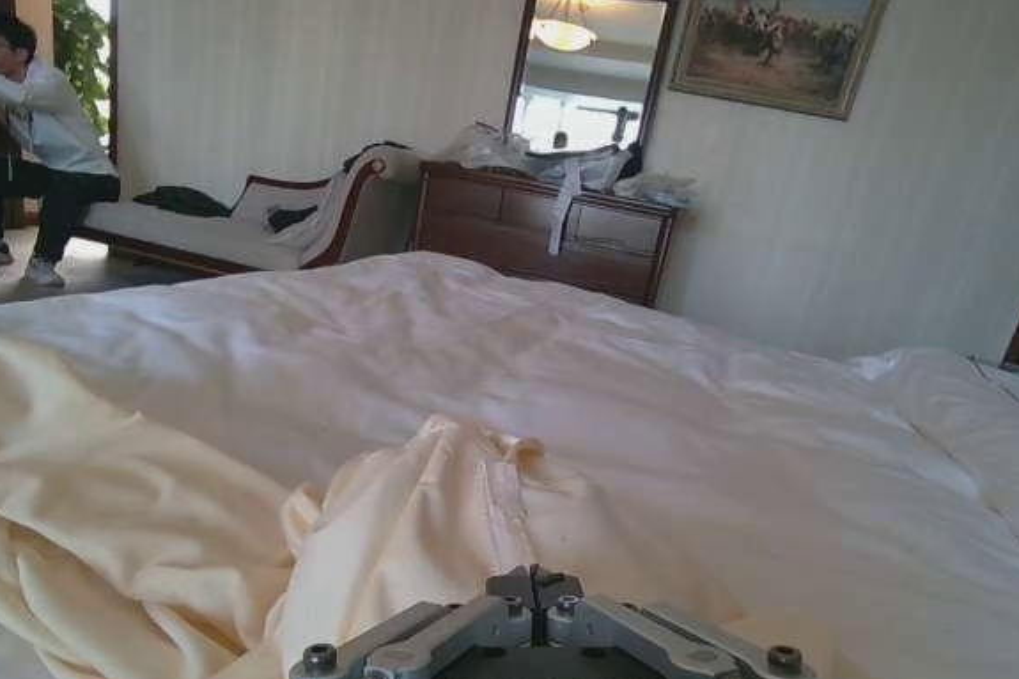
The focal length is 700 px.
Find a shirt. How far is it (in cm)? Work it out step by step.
Pixel: (43, 112)
Edge pixels: (16, 140), (73, 90)
Size in the image = √((73 - 16)² + (140 - 90)²) = 76 px
Actual size ≈ 37.2 cm
Distance from the camera = focal length · actual size / size in the image = 700 · 37.2 / 76 = 342.6 cm
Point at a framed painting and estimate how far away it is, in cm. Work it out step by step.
Pixel: (791, 54)
Edge pixels: (686, 26), (867, 59)
Size in the image = √((867 - 686)² + (59 - 26)²) = 184 px
Actual size ≈ 79.7 cm
Distance from the camera = focal length · actual size / size in the image = 700 · 79.7 / 184 = 303.2 cm
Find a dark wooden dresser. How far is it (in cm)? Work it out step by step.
Pixel: (491, 218)
Edge pixels: (421, 204), (665, 258)
Size in the image = √((665 - 421)² + (258 - 204)²) = 250 px
Actual size ≈ 114.0 cm
Distance from the camera = focal length · actual size / size in the image = 700 · 114.0 / 250 = 319.2 cm
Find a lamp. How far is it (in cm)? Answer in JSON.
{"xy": [566, 36], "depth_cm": 325.9}
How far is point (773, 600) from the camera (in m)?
0.429
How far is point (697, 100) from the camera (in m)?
3.222
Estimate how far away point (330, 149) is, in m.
3.772
